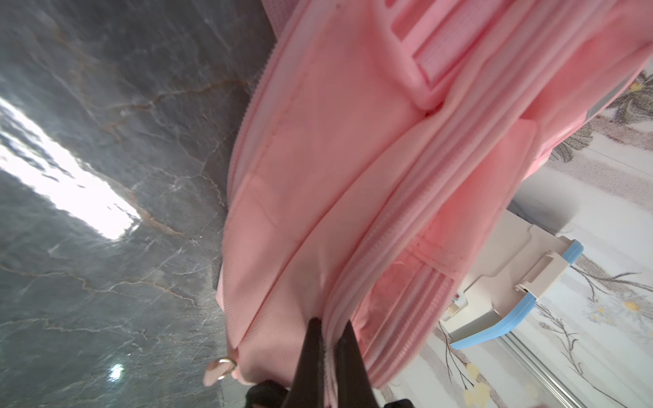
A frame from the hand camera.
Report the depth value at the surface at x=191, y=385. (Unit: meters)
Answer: 0.234 m, roughly.
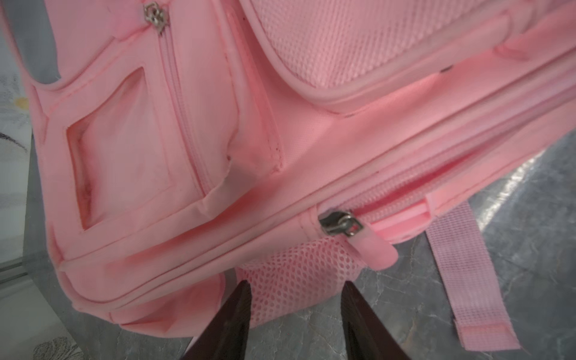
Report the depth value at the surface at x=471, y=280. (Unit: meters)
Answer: 0.117 m, roughly.
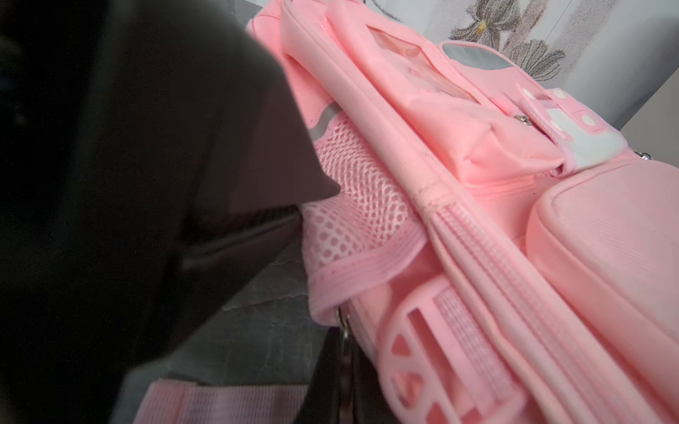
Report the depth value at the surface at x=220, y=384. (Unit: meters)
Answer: 0.098 m, roughly.
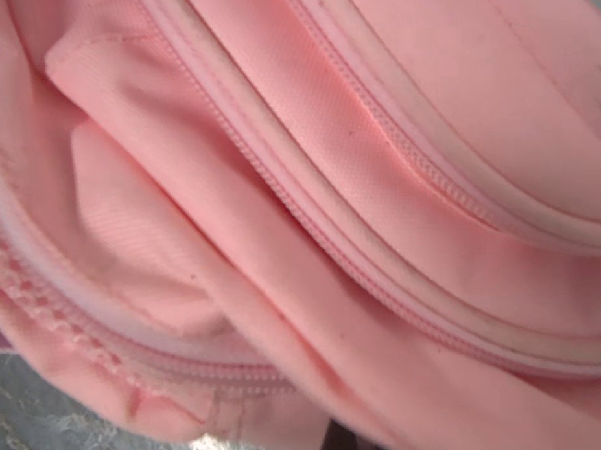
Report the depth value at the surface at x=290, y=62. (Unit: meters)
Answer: 0.091 m, roughly.
